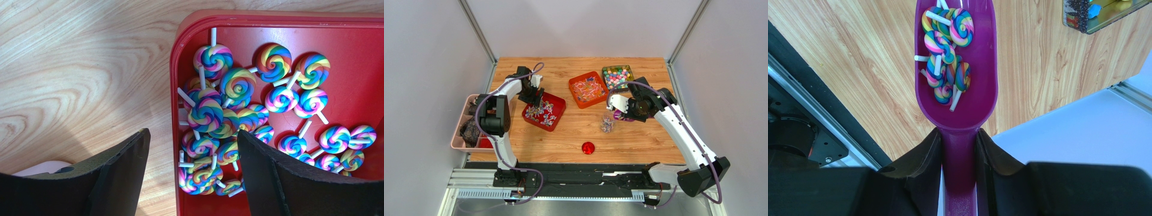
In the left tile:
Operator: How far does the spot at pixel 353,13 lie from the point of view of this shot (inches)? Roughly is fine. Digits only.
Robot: 5
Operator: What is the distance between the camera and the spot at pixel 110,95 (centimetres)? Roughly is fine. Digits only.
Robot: 16
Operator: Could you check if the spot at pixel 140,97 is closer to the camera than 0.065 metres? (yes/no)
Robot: No
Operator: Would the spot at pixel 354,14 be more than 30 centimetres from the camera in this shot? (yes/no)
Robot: No
